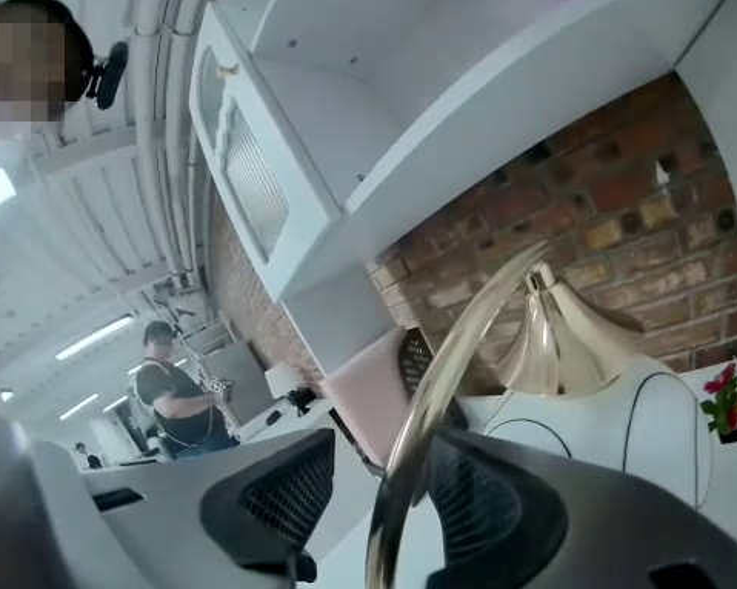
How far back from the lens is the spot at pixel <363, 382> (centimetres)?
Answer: Roughly 43.1 centimetres.
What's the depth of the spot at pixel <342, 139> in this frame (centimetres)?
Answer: 28.4 centimetres, roughly.
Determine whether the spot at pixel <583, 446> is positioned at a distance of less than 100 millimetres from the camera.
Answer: no
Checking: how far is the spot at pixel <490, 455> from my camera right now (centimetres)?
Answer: Close to 5.7 centimetres.
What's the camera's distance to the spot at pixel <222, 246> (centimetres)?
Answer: Maybe 186.5 centimetres.
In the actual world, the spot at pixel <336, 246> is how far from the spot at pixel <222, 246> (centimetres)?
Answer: About 201.0 centimetres apart.
